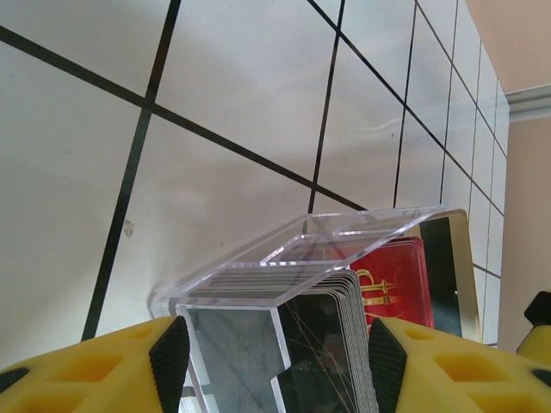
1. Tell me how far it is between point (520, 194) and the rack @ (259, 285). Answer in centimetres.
~64.7 cm
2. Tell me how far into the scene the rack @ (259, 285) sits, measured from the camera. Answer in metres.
~0.115 m
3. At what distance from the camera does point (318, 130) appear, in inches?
~7.6 in
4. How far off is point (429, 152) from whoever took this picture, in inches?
~12.4 in
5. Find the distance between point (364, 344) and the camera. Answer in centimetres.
~11.6 cm
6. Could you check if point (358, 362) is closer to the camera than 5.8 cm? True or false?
false
